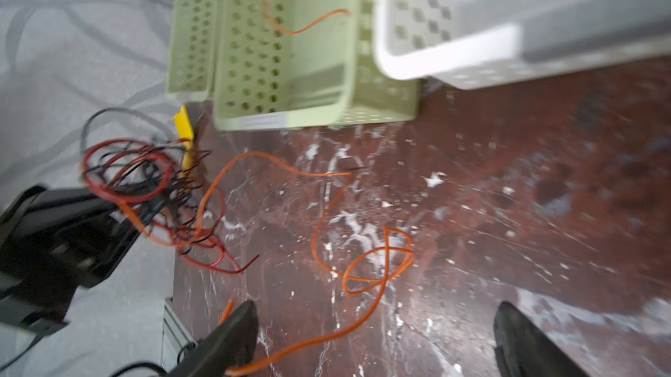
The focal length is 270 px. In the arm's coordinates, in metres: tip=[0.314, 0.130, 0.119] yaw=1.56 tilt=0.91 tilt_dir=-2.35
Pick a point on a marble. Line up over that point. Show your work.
Marble: pixel (575, 193)
Spot straight below the gripper: (486, 256)
Error right in the picture ~ 0.050 m
Error up in the picture ~ 0.039 m
Picture right, in the arm's axes = (cos(yaw), sin(yaw)) = (cos(1.56), sin(1.56)) = (0.011, 1.000)
Picture up, in the arm's axes = (-sin(yaw), cos(yaw)) = (-1.000, 0.011)
Move = error right * picture right + error up * picture up = 0.050 * (0.011, 1.000) + 0.039 * (-1.000, 0.011) = (-0.038, 0.050) m
Target = tip + move = (0.314, 0.130) + (-0.038, 0.050) = (0.276, 0.180) m
Distance to move = sqrt((-0.038)**2 + 0.050**2) = 0.063 m
Lined up to begin with (within 0.02 m)? 0.063 >= 0.02, so no
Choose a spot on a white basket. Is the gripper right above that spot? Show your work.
White basket: pixel (506, 0)
Spot straight below the gripper: (486, 256)
Error right in the picture ~ 0.022 m
Error up in the picture ~ 0.153 m
Picture right, in the arm's axes = (cos(yaw), sin(yaw)) = (cos(1.56), sin(1.56)) = (0.011, 1.000)
Picture up, in the arm's axes = (-sin(yaw), cos(yaw)) = (-1.000, 0.011)
Move = error right * picture right + error up * picture up = 0.022 * (0.011, 1.000) + 0.153 * (-1.000, 0.011) = (-0.153, 0.024) m
Target = tip + move = (0.314, 0.130) + (-0.153, 0.024) = (0.161, 0.154) m
Distance to move = sqrt((-0.153)**2 + 0.024**2) = 0.155 m
Lined up (within 0.02 m)? 0.155 >= 0.02, so no
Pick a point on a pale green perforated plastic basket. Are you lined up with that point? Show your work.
Pale green perforated plastic basket: pixel (308, 78)
Spot straight below the gripper: (486, 256)
Error right in the picture ~ -0.191 m
Error up in the picture ~ 0.163 m
Picture right, in the arm's axes = (cos(yaw), sin(yaw)) = (cos(1.56), sin(1.56)) = (0.011, 1.000)
Picture up, in the arm's axes = (-sin(yaw), cos(yaw)) = (-1.000, 0.011)
Move = error right * picture right + error up * picture up = -0.191 * (0.011, 1.000) + 0.163 * (-1.000, 0.011) = (-0.165, -0.189) m
Target = tip + move = (0.314, 0.130) + (-0.165, -0.189) = (0.149, -0.059) m
Distance to move = sqrt((-0.165)**2 + (-0.189)**2) = 0.251 m
Lined up (within 0.02 m)? 0.251 >= 0.02, so no
